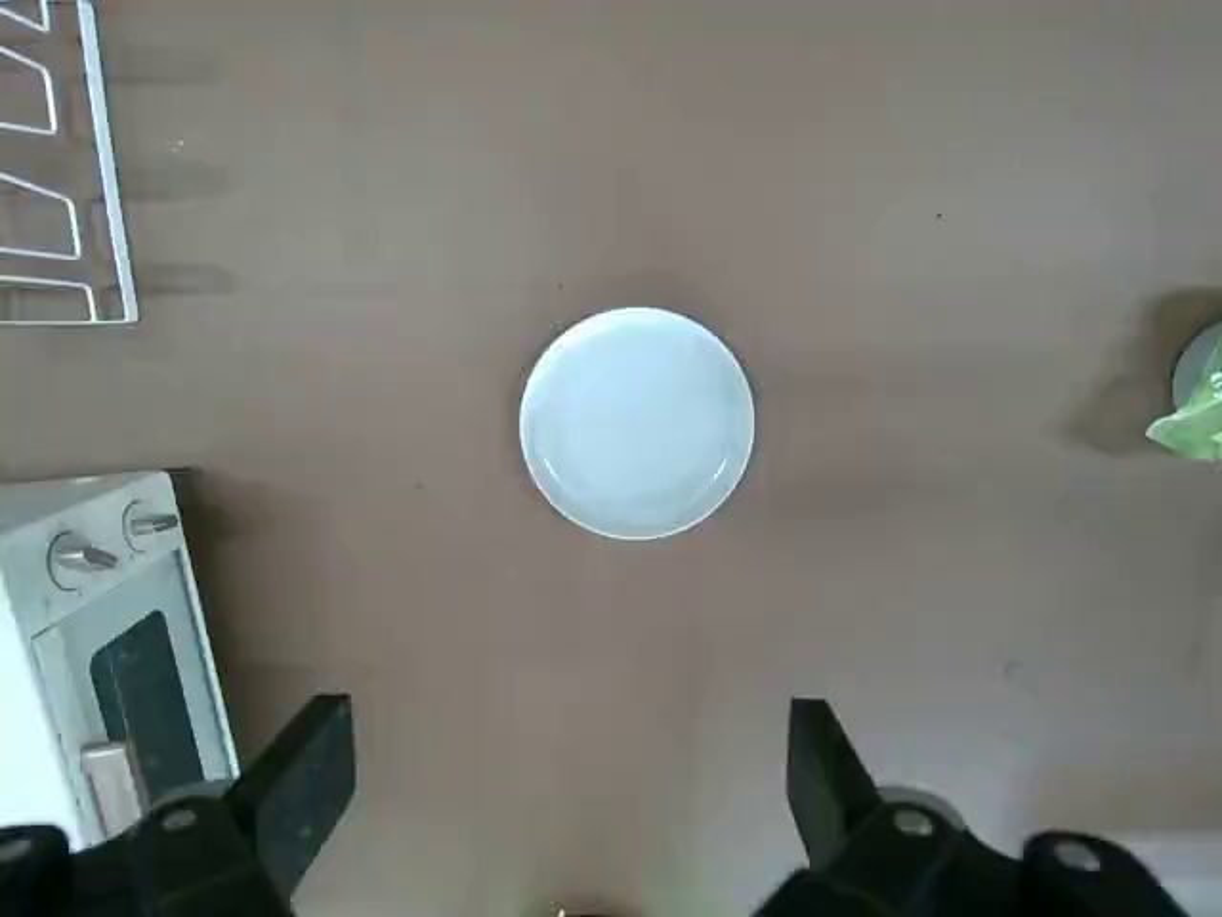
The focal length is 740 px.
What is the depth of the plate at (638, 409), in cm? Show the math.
Physical size ≈ 18.4 cm
Edge pixels: (520, 424), (753, 424)
Size in pixels = 753 − 520 = 233 px
Distance = focal length × physical size / size in pixels = 740 × 18.4 / 233 = 58.4 cm
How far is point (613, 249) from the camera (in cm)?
57.3
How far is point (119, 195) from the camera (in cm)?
55.6
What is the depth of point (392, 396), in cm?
59.4
